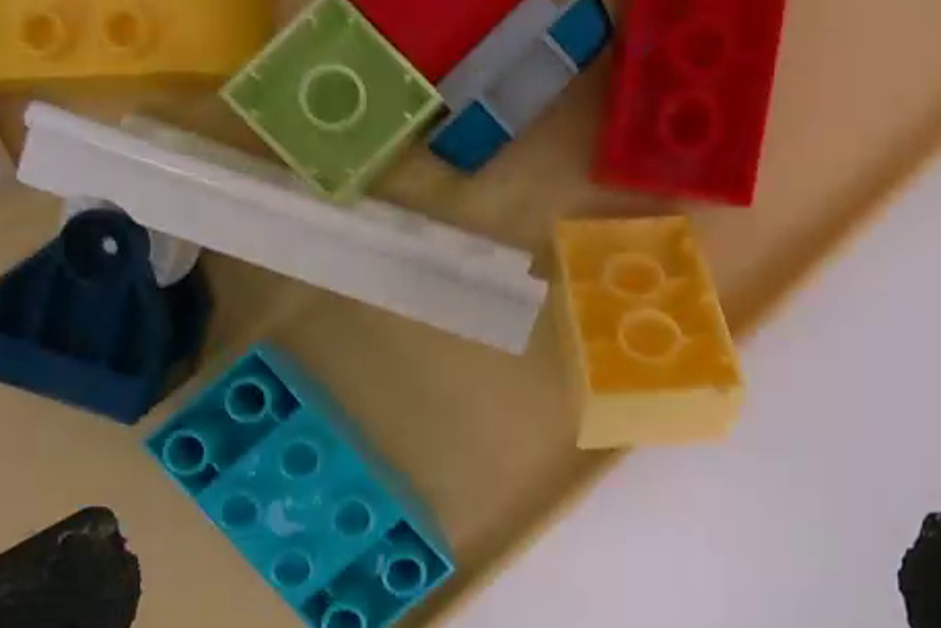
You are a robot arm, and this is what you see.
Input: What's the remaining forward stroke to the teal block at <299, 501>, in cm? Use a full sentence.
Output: Measured along the approach axis, the fingertips are short of the teal block at <299, 501> by 5.8 cm.
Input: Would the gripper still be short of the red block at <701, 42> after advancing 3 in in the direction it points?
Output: yes
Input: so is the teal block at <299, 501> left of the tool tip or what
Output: yes
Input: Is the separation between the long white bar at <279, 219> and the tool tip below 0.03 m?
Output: no
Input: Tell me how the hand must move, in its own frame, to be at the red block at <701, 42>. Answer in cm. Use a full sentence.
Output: The hand-frame displacement from the fingertips to the red block at <701, 42> is 3.9 cm right, 4.0 cm up and 10.3 cm forward.
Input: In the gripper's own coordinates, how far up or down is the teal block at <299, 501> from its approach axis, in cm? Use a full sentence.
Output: The up/down move of the end effector in its own frame that lines it up with the teal block at <299, 501> is 4.5 cm down.
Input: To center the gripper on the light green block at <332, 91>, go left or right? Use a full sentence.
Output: Measured against the claw, the light green block at <332, 91> lies left.
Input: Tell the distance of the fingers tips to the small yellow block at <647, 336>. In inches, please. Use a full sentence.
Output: Measured from the fingertips, the small yellow block at <647, 336> is 3.0 in away.
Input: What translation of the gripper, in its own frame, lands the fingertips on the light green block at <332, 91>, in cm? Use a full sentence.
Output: Using the gripper's own axes, the move from the fingertips to the light green block at <332, 91> is 3.7 cm left, 3.2 cm up and 9.3 cm forward.
